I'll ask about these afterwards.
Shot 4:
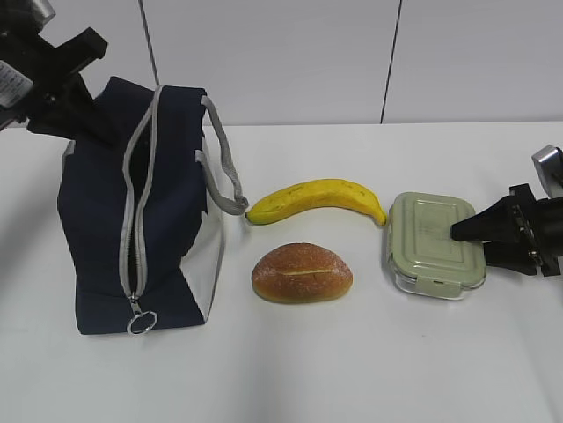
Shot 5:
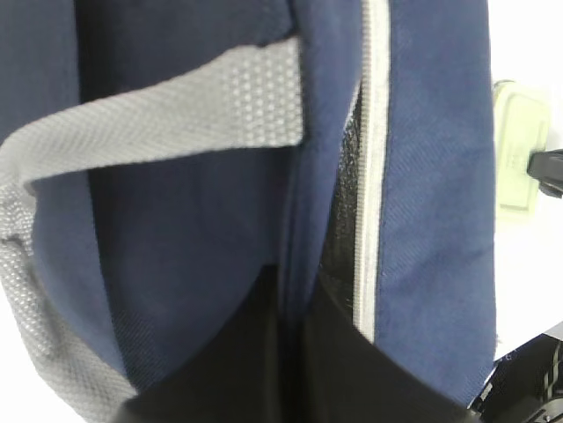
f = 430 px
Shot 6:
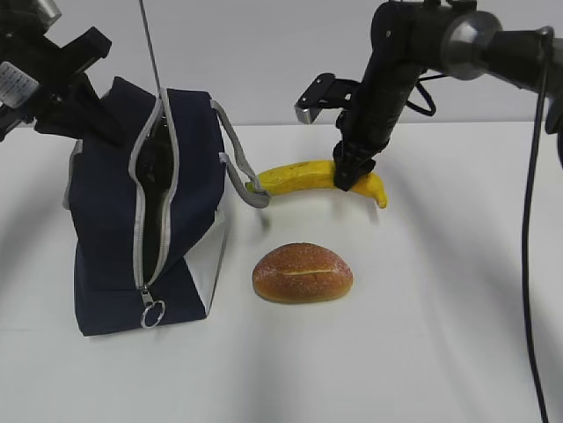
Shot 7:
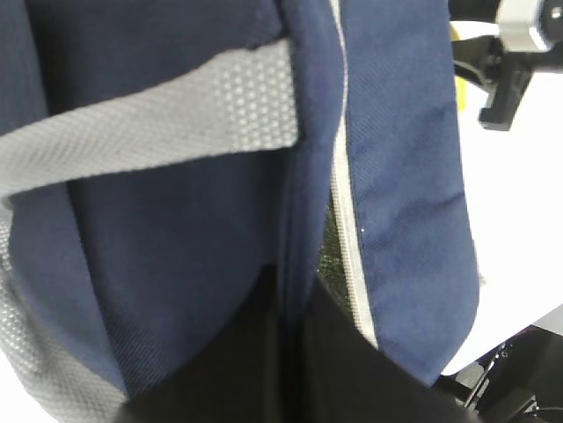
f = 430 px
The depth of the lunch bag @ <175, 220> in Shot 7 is 127 mm.
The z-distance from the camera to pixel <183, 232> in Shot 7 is 128 mm.
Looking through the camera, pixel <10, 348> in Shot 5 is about 265 mm away.
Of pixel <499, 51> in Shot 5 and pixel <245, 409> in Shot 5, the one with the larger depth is pixel <499, 51> in Shot 5.
